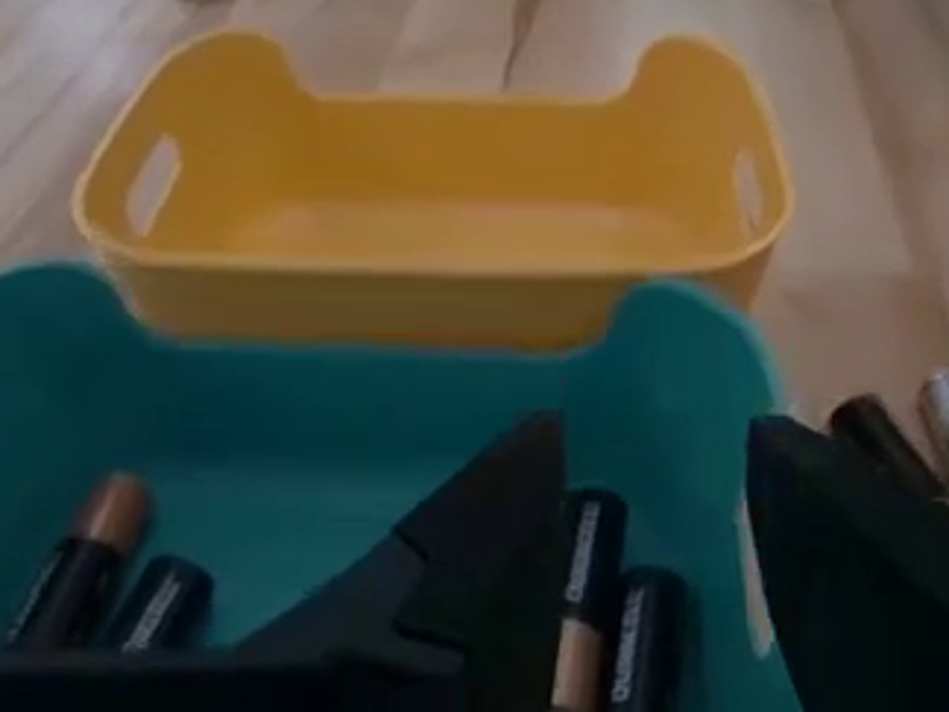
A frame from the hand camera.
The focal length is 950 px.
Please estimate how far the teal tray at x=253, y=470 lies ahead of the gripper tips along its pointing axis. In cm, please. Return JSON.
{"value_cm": 8.9}
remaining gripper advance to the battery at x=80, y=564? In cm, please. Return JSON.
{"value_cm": 5.8}
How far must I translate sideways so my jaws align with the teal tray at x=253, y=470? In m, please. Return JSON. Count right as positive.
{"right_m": -0.080}
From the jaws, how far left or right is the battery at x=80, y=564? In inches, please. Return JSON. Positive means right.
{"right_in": -4.1}
